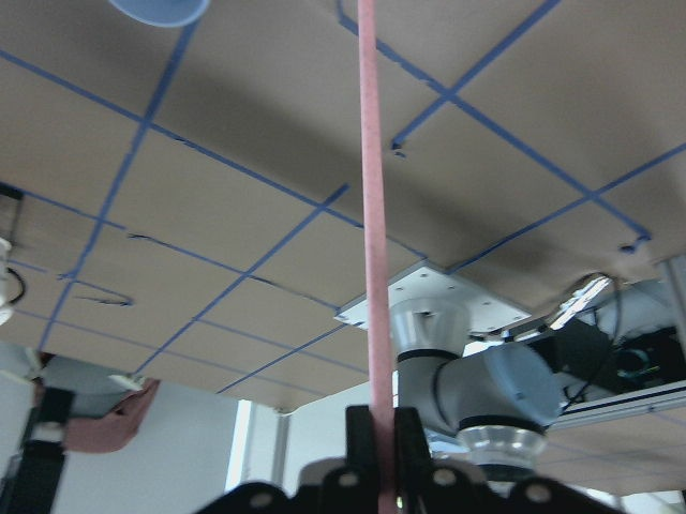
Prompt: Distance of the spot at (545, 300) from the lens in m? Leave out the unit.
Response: 0.846

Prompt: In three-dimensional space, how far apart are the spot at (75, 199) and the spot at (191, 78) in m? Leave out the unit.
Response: 0.307

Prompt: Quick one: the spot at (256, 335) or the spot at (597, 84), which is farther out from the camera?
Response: spot at (256, 335)

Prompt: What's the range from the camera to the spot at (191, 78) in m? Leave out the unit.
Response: 0.506

